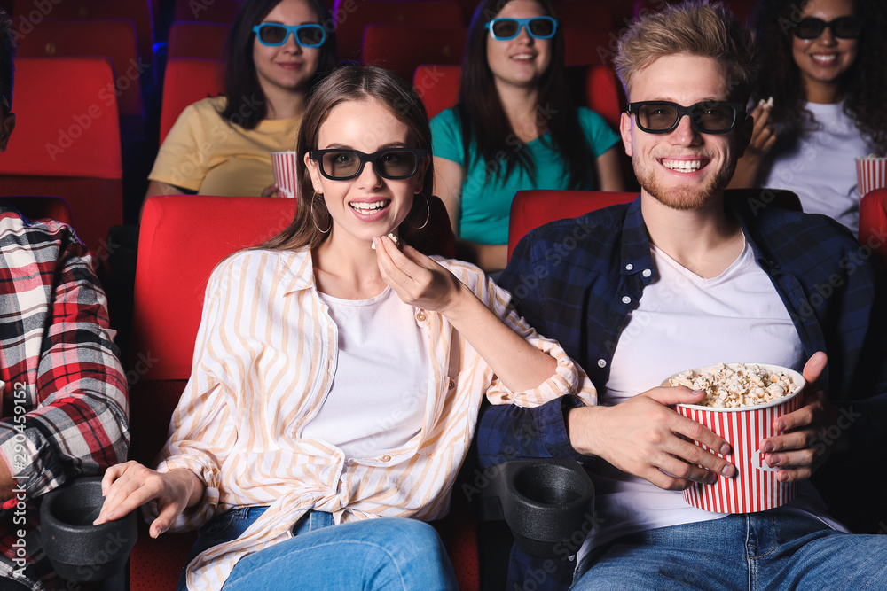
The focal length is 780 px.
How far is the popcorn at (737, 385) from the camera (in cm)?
96.3
